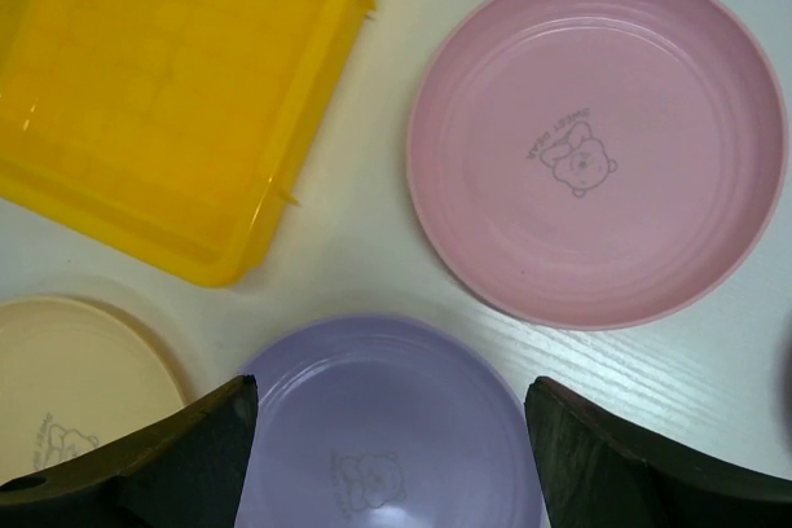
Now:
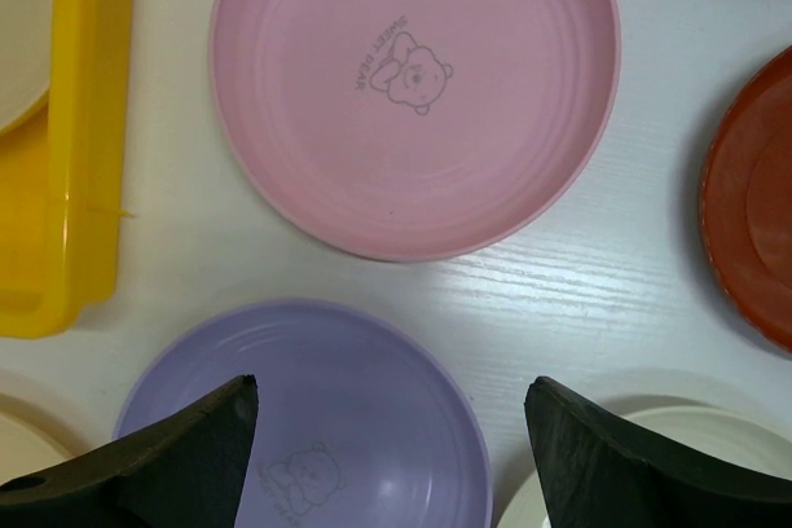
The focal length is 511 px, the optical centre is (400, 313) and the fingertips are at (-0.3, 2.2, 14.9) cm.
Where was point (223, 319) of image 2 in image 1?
[349, 319]
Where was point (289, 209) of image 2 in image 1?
[439, 242]
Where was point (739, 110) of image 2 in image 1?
out of view
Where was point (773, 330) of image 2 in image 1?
out of view
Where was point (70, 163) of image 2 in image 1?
[281, 153]
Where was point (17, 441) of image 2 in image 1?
[147, 372]
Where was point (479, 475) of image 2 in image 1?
[534, 512]
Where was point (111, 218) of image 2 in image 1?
[282, 201]
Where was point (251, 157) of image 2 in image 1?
[421, 188]
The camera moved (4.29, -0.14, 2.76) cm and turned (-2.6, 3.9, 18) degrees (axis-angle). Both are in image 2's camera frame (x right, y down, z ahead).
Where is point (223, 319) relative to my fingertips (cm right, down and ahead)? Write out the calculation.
In image 1: (349, 319)
Lens distortion: small
With the camera's turn undone = (349, 319) rotated by (2.6, -3.9, -18) degrees = (315, 317)
Parallax in x = 315 - 223 = 92 px
Pixels from centre = 315 - 400 = -85 px
Depth = (focal length * move right - pixels from centre * move ahead) / parallax = (511 * 4.29 - (-85) * 2.76) / 92 = (2192.19 - (-234.6)) / 92 = 2426.79 / 92 = 26.4 cm
Right of the camera = (x - centre x) * depth / focal length = (223 - 400) * 26.4 / 511 = -9.1 cm
Down from the camera = (y - centre y) * depth / focal length = (319 - 313) * 26.4 / 511 = 0.3 cm
Offset = (right, down, depth) - fingertips = (-9.1, 0.3, 26.4) - (-0.3, 2.2, 14.9) = (-8.8, -1.9, 11.5) cm
Between the fingers? no
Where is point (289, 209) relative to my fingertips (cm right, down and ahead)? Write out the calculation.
In image 1: (439, 242)
Lens distortion: small
With the camera's turn undone = (439, 242) rotated by (2.6, -3.9, -18) degrees = (377, 215)
Parallax in x = 377 - 289 = 88 px
Pixels from centre = 377 - 400 = -23 px
Depth = (focal length * move right - pixels from centre * move ahead) / parallax = (511 * 4.29 - (-23) * 2.76) / 88 = (2192.19 - (-63.48)) / 88 = 2255.67 / 88 = 25.6 cm
Right of the camera = (x - centre x) * depth / focal length = (289 - 400) * 25.6 / 511 = -5.6 cm
Down from the camera = (y - centre y) * depth / focal length = (209 - 313) * 25.6 / 511 = -5.2 cm
Offset = (right, down, depth) - fingertips = (-5.6, -5.2, 25.6) - (-0.3, 2.2, 14.9) = (-5.3, -7.4, 10.7) cm
Between the fingers? no
